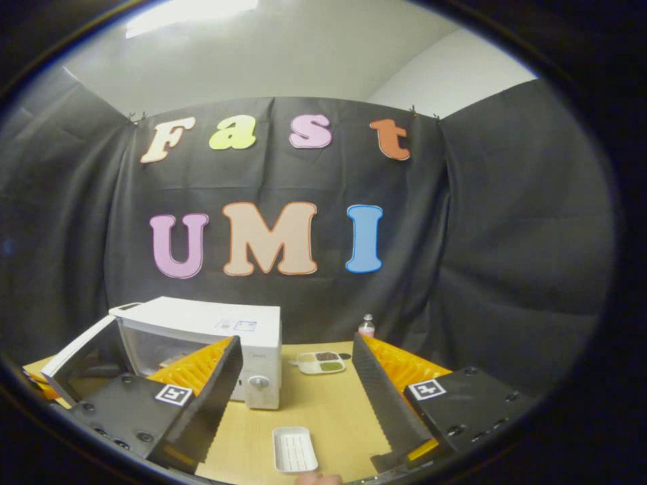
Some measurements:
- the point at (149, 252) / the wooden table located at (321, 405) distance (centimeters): 104.1
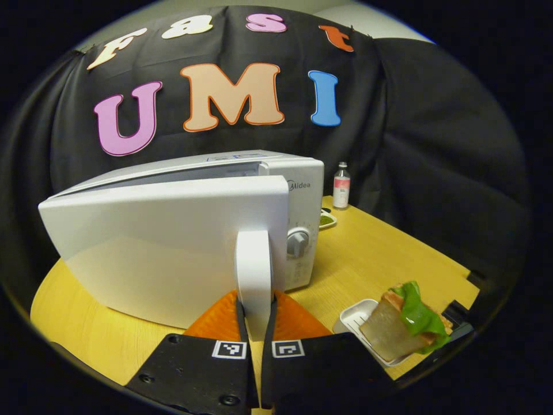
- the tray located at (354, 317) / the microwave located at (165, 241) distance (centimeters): 27.2
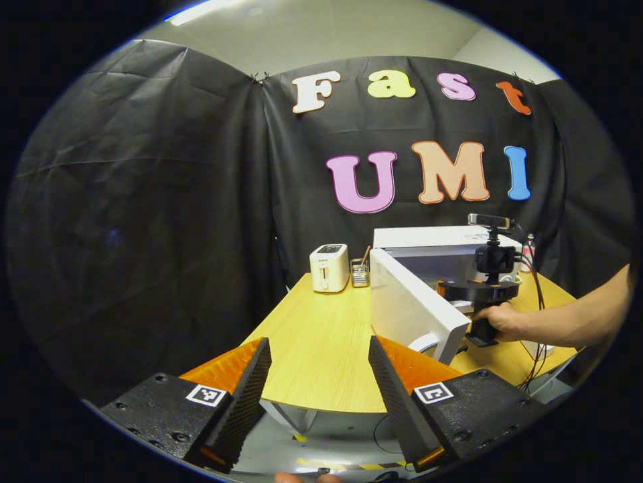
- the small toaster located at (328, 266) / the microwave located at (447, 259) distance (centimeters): 37.9
